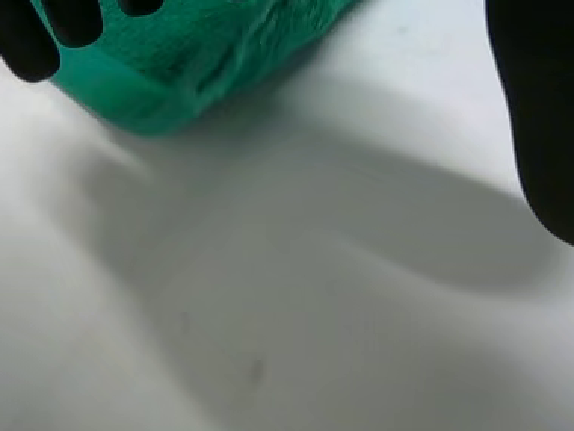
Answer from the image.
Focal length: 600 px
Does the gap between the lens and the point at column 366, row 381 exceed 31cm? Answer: no
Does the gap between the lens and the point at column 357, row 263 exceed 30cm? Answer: no
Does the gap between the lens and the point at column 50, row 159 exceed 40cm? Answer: no
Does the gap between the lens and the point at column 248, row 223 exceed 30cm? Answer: no
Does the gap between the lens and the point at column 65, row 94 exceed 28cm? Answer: no
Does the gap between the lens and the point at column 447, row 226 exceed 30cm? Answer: no
